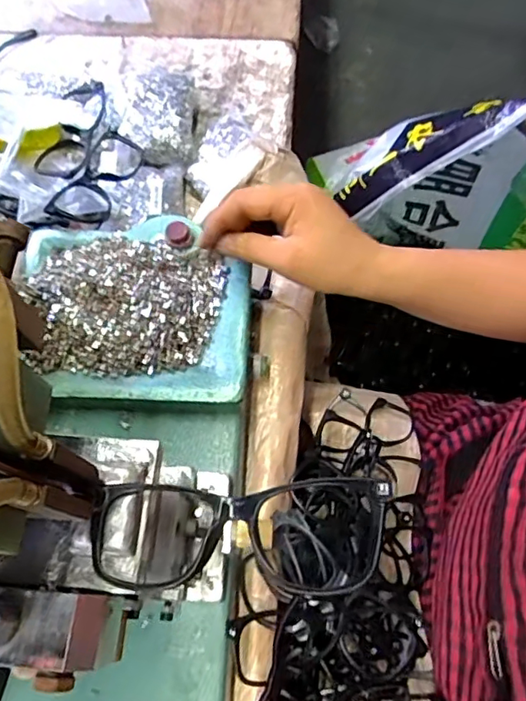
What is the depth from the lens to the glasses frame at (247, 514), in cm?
24.5
